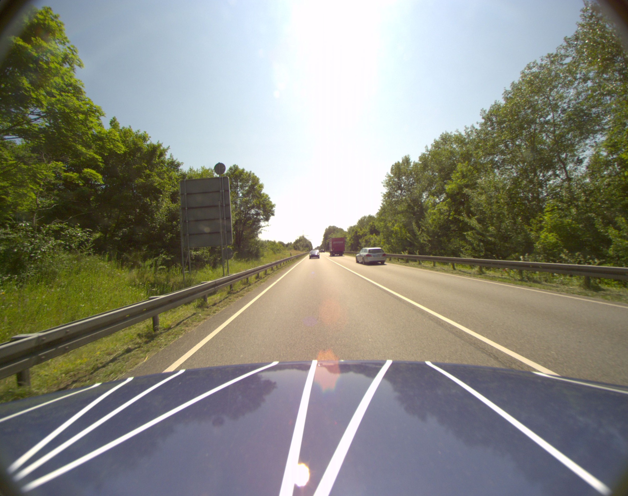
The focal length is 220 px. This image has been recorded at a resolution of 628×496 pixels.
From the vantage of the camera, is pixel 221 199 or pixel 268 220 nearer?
pixel 221 199

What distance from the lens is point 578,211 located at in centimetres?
961

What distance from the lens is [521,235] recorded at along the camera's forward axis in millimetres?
12703

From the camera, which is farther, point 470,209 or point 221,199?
point 470,209

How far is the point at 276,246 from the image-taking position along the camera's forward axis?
138ft

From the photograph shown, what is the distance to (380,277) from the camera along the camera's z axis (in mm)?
11937

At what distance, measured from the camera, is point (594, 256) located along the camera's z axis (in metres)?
9.44

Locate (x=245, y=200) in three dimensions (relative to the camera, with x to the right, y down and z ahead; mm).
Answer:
(-7506, -5378, 23701)

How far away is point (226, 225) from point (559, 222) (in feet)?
51.3

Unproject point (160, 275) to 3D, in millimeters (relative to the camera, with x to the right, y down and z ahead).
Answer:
(-7299, 1197, 10423)

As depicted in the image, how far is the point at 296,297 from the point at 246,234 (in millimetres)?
22678

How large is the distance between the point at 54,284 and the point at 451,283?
13.9 meters

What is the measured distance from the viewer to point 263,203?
2607cm

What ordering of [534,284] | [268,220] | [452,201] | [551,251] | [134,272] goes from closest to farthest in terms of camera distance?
[534,284], [134,272], [551,251], [452,201], [268,220]

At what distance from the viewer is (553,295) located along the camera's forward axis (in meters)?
6.58

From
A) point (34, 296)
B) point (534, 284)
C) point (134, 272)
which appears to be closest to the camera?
point (34, 296)

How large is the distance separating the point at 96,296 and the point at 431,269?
15749mm

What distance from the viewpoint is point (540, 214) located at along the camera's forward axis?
11.8 metres

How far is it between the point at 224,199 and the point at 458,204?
58.4ft

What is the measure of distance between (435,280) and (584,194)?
9.08 meters

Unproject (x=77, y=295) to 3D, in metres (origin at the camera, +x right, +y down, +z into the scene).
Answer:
(-7.03, 1.33, 6.51)

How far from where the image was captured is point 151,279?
9.64 m

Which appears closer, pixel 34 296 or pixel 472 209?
pixel 34 296
